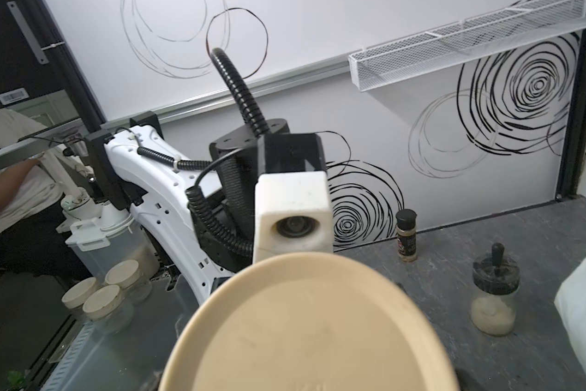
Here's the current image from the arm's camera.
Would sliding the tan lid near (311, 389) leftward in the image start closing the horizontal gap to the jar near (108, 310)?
yes

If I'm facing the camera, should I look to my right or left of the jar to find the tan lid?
left

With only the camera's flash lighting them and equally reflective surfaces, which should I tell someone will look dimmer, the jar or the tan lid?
the jar

